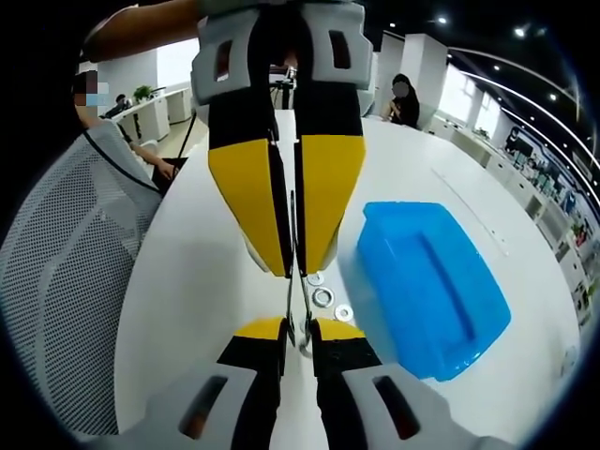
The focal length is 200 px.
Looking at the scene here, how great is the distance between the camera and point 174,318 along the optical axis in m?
0.13

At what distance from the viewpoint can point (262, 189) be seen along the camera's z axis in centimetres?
6.2

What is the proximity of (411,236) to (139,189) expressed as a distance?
1.244 feet

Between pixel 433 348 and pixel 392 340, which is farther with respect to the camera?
pixel 392 340

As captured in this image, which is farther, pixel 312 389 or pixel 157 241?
pixel 157 241

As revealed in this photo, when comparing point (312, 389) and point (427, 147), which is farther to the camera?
point (427, 147)

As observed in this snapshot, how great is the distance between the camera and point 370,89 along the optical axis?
2.35 inches

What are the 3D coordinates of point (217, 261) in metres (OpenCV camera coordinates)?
(-0.084, 0.031, 0.183)

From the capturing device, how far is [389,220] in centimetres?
20.0

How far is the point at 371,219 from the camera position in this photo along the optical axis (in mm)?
171

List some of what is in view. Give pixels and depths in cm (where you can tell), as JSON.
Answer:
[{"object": "blue container", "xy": [431, 281], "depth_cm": 18.3}, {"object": "white worktop", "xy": [205, 281], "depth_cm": 16.5}, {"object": "tweezers", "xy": [290, 304]}]

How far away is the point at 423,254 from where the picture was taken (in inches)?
8.31

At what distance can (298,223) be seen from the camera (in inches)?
2.66

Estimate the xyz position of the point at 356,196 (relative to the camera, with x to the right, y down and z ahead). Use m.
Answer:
(0.081, -0.049, 0.286)

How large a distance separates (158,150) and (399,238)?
312.1cm

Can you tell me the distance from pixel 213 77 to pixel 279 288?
162mm

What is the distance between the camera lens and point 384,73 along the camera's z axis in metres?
2.88

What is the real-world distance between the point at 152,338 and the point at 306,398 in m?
0.14
